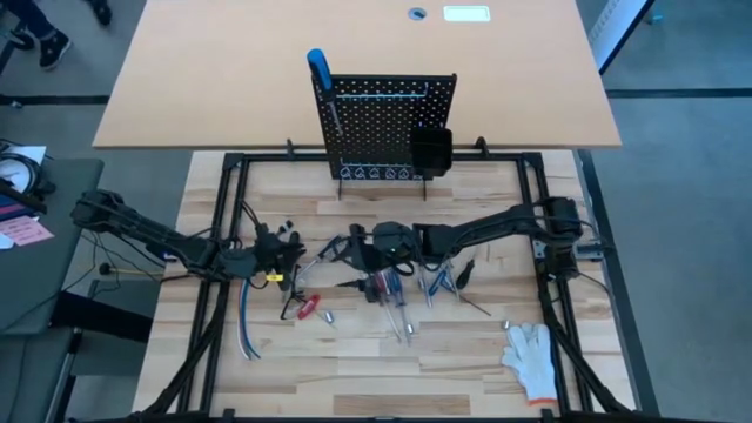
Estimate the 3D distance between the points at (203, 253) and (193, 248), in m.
0.02
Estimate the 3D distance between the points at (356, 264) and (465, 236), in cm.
23.1
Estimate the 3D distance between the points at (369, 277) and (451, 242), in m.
0.21
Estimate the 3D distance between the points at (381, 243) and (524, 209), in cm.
27.8
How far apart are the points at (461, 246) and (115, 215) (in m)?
0.72
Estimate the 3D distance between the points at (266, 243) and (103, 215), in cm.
34.4
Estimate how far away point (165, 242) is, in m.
0.81
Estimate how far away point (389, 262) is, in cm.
81.9
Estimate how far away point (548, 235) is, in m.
0.68
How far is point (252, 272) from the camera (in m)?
0.89
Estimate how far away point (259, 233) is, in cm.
88.4
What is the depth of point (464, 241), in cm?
74.6
